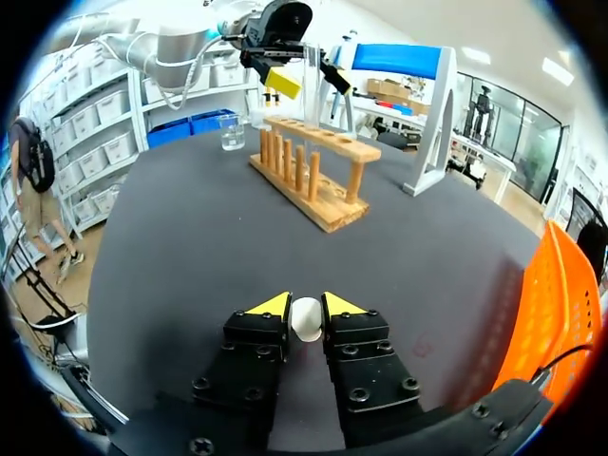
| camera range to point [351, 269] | 7.1 inches. |
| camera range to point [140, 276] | 5.9 inches. |
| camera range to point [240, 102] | 77.2 inches. |
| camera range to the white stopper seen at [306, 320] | 3.7 inches. |
